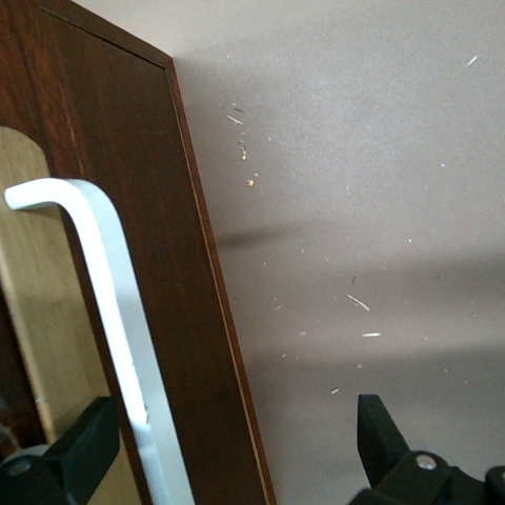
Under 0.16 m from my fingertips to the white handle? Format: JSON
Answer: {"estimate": true}
